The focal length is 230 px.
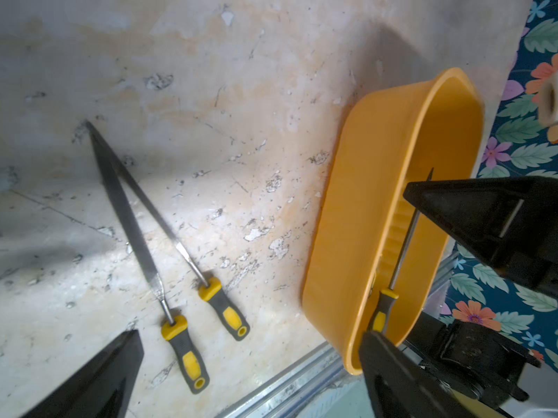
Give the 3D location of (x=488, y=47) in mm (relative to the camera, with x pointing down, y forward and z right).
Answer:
(-233, 399, 321)

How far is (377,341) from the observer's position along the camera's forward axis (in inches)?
3.68

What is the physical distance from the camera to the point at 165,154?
0.13m

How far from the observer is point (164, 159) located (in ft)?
0.41

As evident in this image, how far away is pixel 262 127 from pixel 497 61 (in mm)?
510

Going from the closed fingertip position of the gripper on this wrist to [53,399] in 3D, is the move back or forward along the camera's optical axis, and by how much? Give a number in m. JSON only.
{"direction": "back", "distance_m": 0.039}

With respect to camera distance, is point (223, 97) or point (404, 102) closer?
point (223, 97)

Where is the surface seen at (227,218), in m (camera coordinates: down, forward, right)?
(0.007, 0.164, -0.038)

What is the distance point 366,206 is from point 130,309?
0.17m

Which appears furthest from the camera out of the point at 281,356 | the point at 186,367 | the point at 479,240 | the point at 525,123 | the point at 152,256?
the point at 525,123

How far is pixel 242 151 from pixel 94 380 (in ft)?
0.43

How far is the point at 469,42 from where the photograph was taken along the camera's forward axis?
35.0 cm

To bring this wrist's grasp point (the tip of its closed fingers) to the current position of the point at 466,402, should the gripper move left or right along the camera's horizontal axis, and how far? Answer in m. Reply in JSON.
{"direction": "right", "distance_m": 0.058}

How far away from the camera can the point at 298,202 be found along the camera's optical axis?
0.21 m

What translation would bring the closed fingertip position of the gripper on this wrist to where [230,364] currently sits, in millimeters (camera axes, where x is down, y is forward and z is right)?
(81, 111, -34)

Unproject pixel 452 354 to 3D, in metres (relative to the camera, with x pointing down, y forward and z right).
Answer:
(0.187, 0.347, 0.236)

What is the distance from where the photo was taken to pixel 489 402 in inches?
12.06

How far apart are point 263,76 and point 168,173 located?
86 millimetres

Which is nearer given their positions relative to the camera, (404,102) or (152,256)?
(152,256)

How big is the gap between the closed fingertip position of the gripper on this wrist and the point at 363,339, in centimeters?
4.5

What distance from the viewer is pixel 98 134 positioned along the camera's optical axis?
0.10m

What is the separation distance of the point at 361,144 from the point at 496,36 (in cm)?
40.2

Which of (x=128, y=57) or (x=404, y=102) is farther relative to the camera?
(x=404, y=102)

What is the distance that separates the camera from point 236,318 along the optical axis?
0.18 meters

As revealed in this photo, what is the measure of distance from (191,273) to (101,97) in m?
0.11

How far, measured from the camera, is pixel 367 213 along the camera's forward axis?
18.2cm

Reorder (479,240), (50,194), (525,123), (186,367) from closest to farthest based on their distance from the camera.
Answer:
(50,194) < (186,367) < (479,240) < (525,123)
